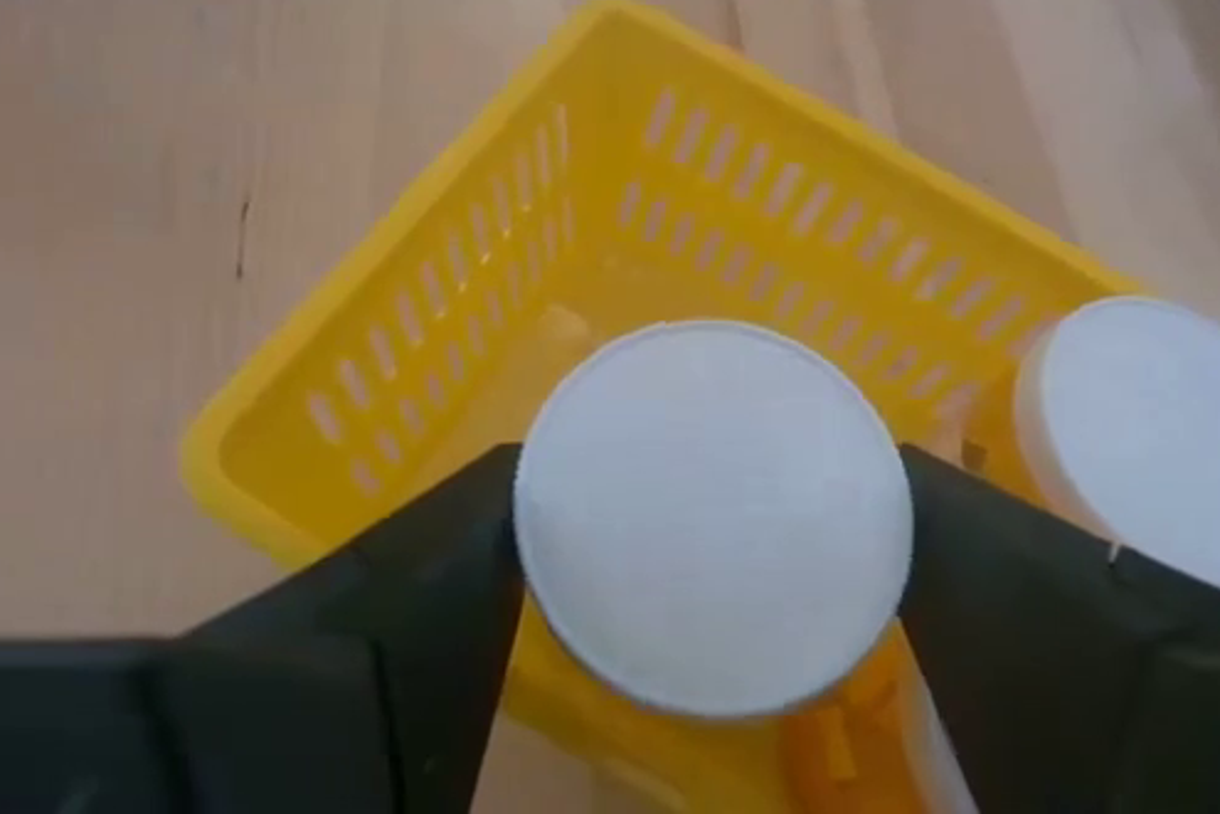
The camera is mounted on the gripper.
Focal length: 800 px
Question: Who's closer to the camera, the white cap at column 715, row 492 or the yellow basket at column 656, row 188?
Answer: The white cap.

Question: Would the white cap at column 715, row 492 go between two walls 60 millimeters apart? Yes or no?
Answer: Yes.

